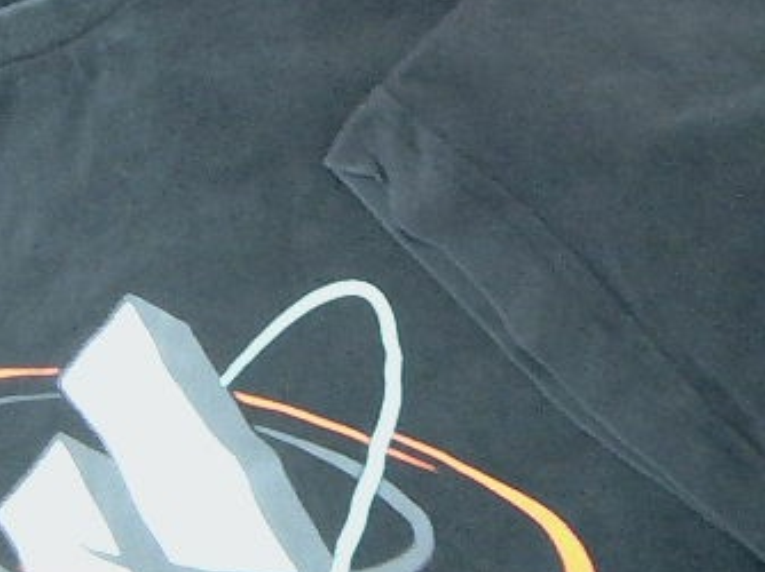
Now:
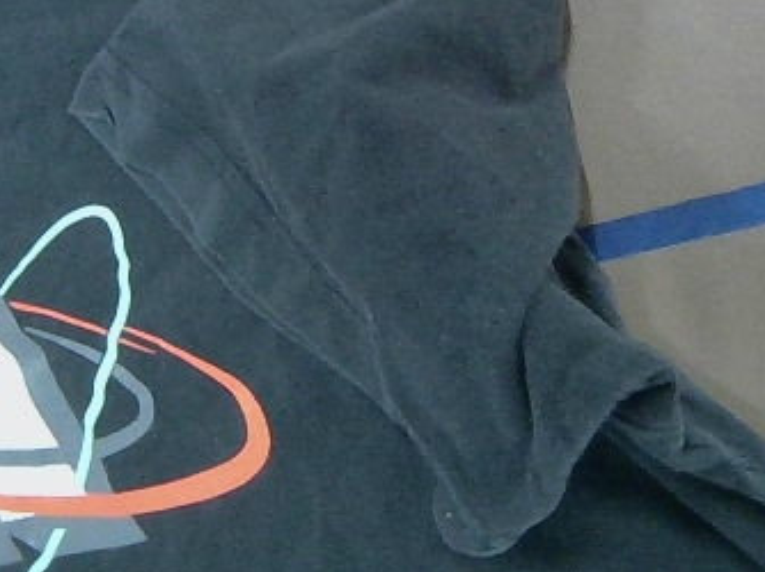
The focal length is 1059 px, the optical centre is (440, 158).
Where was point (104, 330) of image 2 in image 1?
[365, 437]
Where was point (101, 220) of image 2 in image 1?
[364, 301]
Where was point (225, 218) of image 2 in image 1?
[551, 312]
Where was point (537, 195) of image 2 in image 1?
out of view
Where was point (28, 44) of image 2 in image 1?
[266, 76]
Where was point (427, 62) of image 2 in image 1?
out of view
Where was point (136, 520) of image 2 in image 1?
out of view
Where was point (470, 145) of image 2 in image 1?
out of view
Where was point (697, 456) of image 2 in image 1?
out of view
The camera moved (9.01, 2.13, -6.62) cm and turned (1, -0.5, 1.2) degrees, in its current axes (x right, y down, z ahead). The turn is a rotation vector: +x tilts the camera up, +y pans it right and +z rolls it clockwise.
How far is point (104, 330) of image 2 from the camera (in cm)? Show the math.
Match in image 1: (365, 437)
Lens distortion: small
With the camera's turn undone = (365, 437) rotated by (-1, 0.5, -1.2) degrees = (380, 458)
Shift in x = 380 − 104 = 276 px
Pixels from centre = 380 − 440 = -60 px
Depth = (focal length × move right − pixels from centre × move ahead) / shift = (1059 × 9.01 − (-60) × (-6.62)) / 276 = (9541.59 − 397.2) / 276 = 9144.39 / 276 = 33.1 cm
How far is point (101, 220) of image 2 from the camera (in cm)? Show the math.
Match in image 1: (364, 301)
Lens distortion: small
With the camera's turn undone = (364, 301) rotated by (-1, 0.5, -1.2) degrees = (376, 321)
Shift in x = 376 − 101 = 275 px
Pixels from centre = 376 − 440 = -64 px
Depth = (focal length × move right − pixels from centre × move ahead) / shift = (1059 × 9.01 − (-64) × (-6.62)) / 275 = (9541.59 − 423.68) / 275 = 9117.91 / 275 = 33.2 cm
